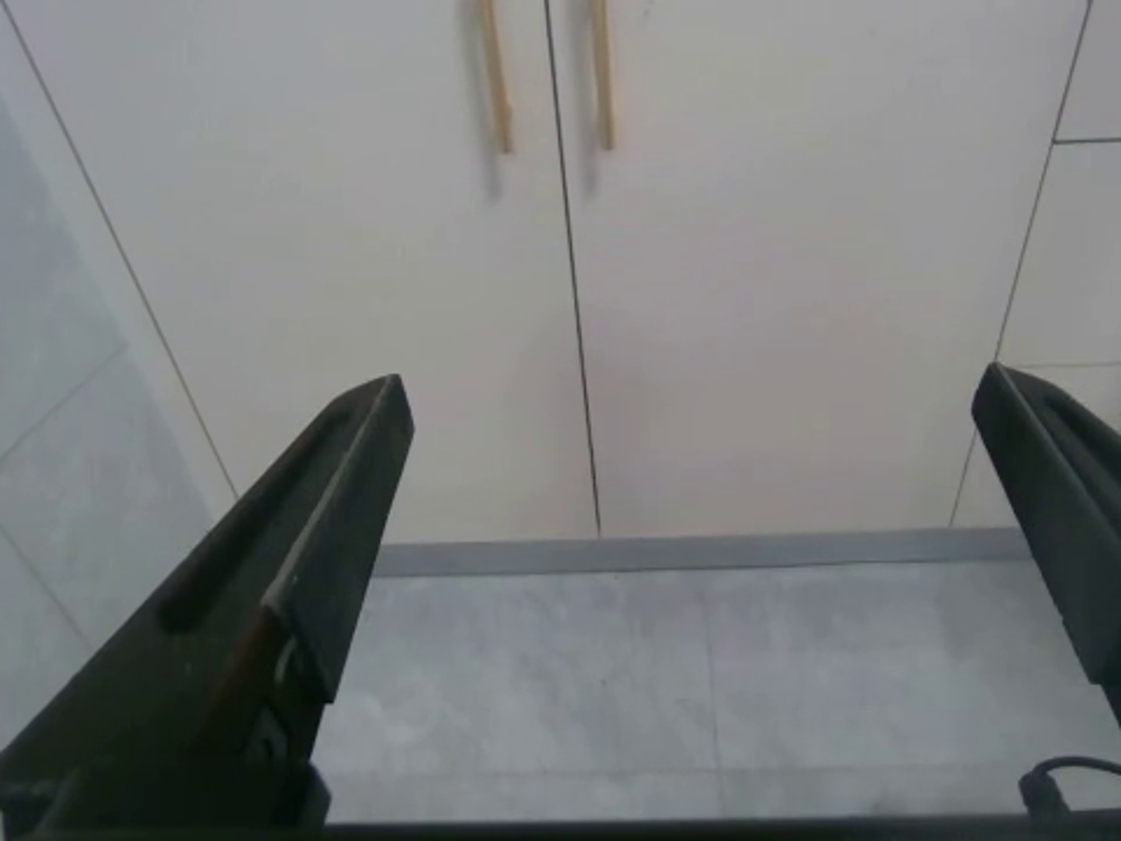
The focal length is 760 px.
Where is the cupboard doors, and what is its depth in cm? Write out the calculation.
Position in the image: (363, 258)
Endpoints: (143, 285), (565, 240)
Span in pixels = √((565 - 143)² + (285 - 240)²) = 424 px
Actual span ≈ 38.1 cm
Depth = focal length · actual span / span in pixels = 760 · 38.1 / 424 = 68.3 cm
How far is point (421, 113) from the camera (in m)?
0.596
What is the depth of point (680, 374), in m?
0.756
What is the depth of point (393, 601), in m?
0.976
